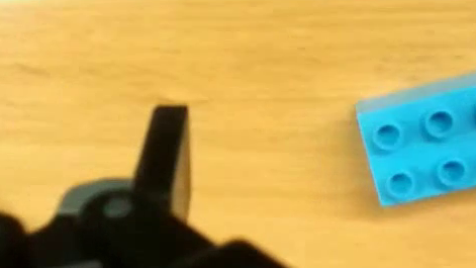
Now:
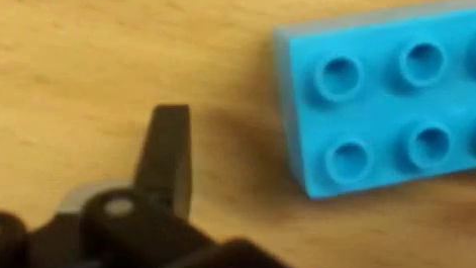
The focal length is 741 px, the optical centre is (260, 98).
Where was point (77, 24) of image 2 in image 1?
[210, 154]
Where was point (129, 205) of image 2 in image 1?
on the gripper
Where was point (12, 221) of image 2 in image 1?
on the gripper
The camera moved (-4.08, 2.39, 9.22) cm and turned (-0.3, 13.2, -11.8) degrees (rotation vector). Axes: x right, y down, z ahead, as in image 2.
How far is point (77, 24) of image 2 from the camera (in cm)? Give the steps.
Same point in image 1: (210, 154)
Lens distortion: small
Corrected for the turn = (210, 154) rotated by (0.3, -13.2, 11.8) degrees = (23, 123)
Shift in y = 123 - 24 = 99 px
Pixels from centre = 123 - 98 = 25 px
Depth = (focal length * move down - pixels from centre * move ahead) / shift = (741 * 2.39 - 25 * 9.22) / 99 = (1770.99 - 230.5) / 99 = 1540.49 / 99 = 15.6 cm
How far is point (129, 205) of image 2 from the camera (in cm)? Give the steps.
Same point in image 1: it moves with the camera, so can't triangulate
Depth by eye ≈ 11.5 cm
